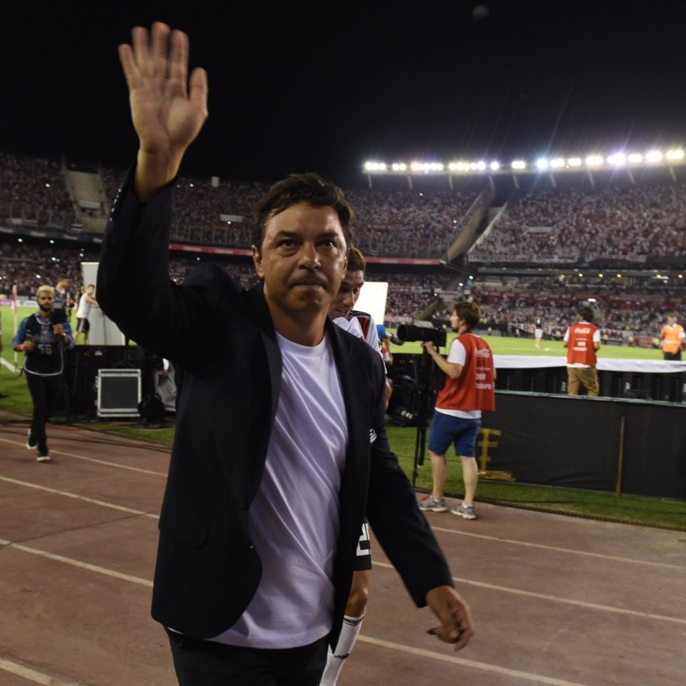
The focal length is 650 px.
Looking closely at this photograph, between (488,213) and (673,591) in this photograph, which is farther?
(488,213)

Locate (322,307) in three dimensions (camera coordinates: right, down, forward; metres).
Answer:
(-0.05, -0.09, 1.65)

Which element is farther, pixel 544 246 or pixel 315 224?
pixel 544 246

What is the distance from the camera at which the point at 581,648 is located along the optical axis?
392 cm

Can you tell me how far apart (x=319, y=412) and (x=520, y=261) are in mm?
55865

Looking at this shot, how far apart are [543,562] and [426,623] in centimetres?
177

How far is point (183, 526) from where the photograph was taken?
4.89 feet

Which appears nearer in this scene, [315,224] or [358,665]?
[315,224]

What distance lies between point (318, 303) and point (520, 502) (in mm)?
6572

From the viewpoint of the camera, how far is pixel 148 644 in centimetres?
369

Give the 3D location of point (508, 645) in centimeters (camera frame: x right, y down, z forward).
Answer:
(101, 183, 393)

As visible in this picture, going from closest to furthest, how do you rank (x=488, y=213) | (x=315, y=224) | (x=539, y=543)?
1. (x=315, y=224)
2. (x=539, y=543)
3. (x=488, y=213)

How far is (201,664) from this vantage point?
1513mm

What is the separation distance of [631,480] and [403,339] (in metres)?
4.56

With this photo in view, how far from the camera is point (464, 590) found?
4801mm

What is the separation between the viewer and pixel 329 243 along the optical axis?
1666mm

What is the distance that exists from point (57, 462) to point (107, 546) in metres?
3.37

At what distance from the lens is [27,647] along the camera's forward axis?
3539 mm

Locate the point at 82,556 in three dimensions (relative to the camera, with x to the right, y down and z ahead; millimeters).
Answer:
(-1998, 1643, 4980)

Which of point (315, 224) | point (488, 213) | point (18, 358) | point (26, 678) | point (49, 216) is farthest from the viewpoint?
point (488, 213)

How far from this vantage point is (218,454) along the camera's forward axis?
1.48 m

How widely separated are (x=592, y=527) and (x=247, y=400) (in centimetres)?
618

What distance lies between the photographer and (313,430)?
1621 mm
